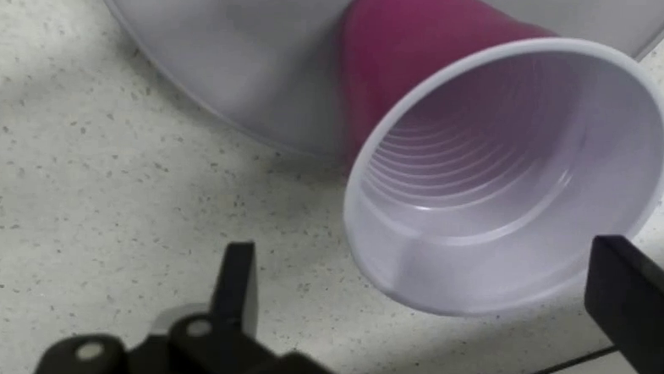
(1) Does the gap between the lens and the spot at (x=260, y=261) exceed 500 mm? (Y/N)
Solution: N
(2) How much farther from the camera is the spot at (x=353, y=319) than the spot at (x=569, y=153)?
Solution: 156 mm
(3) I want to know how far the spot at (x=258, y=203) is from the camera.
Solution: 307 mm
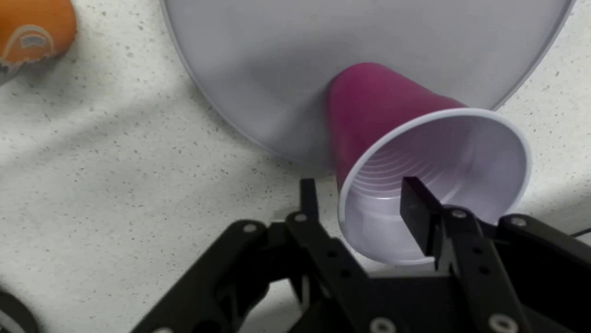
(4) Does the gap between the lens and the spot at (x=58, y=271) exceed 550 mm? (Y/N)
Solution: N
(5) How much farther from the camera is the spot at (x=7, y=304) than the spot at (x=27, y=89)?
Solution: 83 mm
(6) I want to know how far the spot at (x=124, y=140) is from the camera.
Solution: 251 mm
